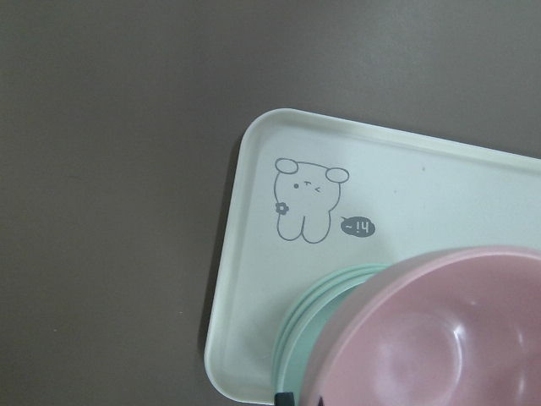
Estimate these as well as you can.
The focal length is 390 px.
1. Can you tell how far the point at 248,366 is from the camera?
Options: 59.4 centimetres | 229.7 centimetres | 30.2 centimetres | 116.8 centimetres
30.2 centimetres
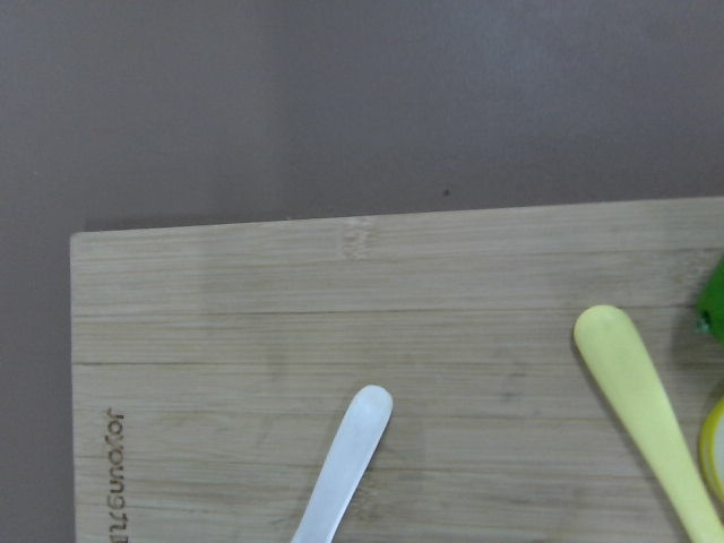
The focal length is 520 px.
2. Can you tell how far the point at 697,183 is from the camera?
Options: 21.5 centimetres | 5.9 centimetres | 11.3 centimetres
21.5 centimetres
